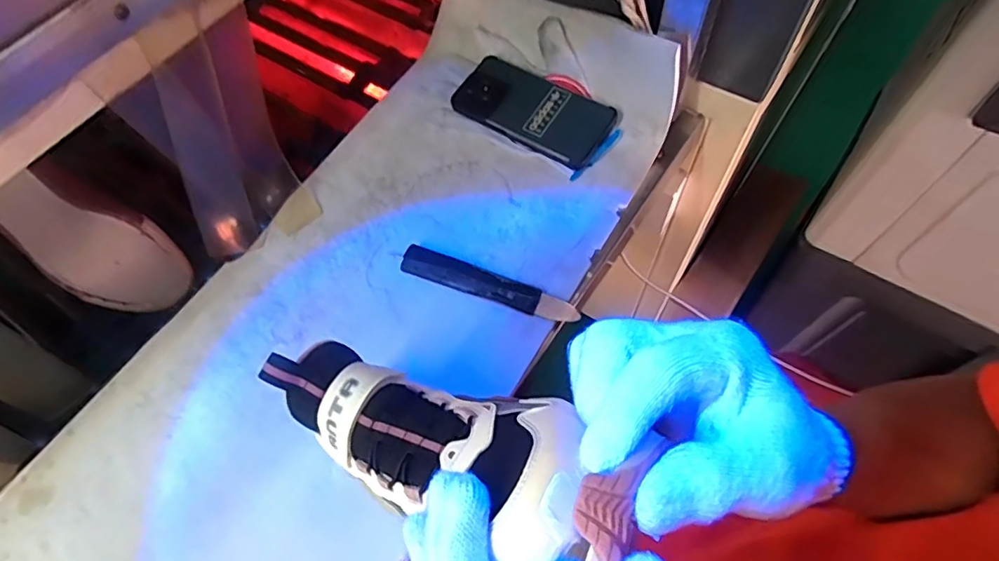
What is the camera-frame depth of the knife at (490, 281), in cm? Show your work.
Edge pixels: (403, 256), (582, 317)
True size across the line of sight ~ 17.2 cm
Apparent size = sqrt((582 - 403)**2 + (317 - 256)**2) = 189 px
Focal length ~ 560 px
Distance from the camera = focal length * true size / apparent size = 560 * 17.2 / 189 = 51.0 cm
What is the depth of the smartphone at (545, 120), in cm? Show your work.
Edge pixels: (467, 76), (604, 144)
True size across the line of sight ~ 16.0 cm
Apparent size = sqrt((604 - 467)**2 + (144 - 76)**2) = 153 px
Distance from the camera = focal length * true size / apparent size = 560 * 16.0 / 153 = 58.6 cm
